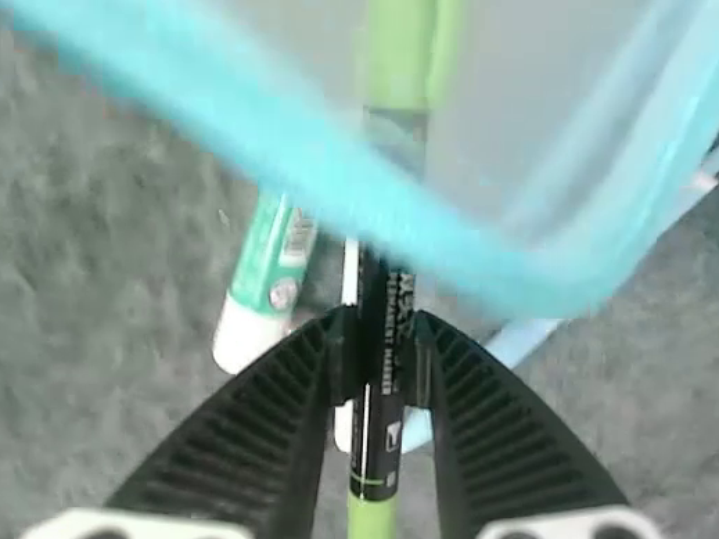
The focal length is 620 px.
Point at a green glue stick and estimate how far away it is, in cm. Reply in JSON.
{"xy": [269, 272], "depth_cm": 18.1}
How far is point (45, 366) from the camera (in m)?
0.211
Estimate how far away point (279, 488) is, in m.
0.084
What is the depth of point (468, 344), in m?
0.121
